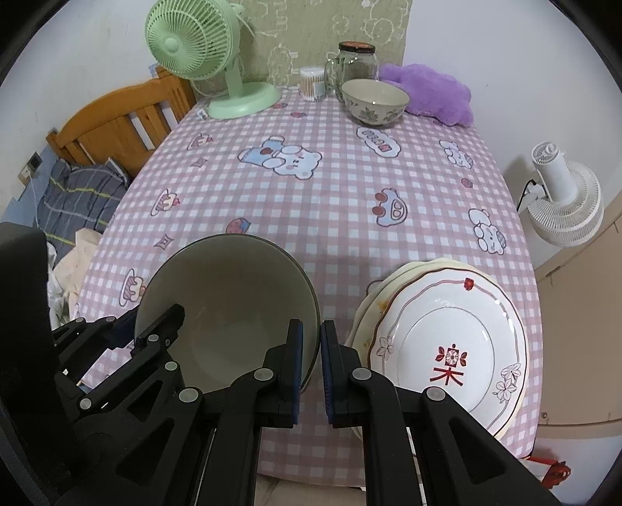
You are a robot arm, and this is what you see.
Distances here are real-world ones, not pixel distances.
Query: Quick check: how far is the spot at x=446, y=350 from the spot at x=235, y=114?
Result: Estimated: 21 inches.
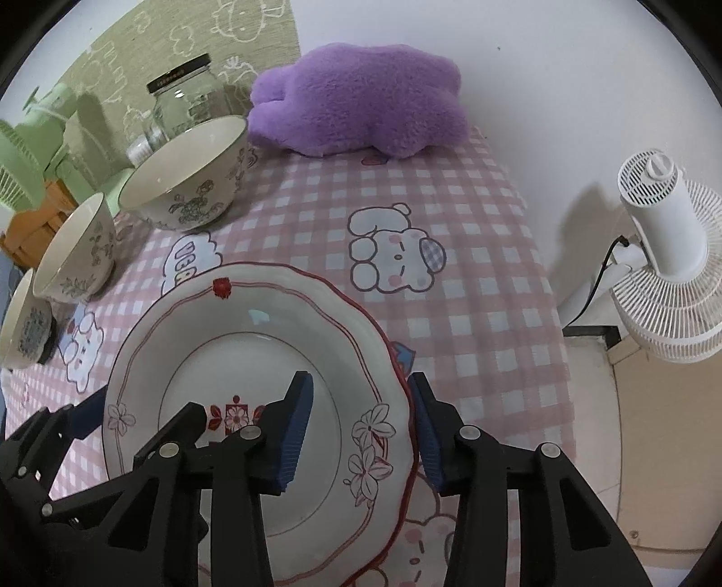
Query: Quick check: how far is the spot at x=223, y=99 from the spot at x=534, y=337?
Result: Estimated: 14 inches.
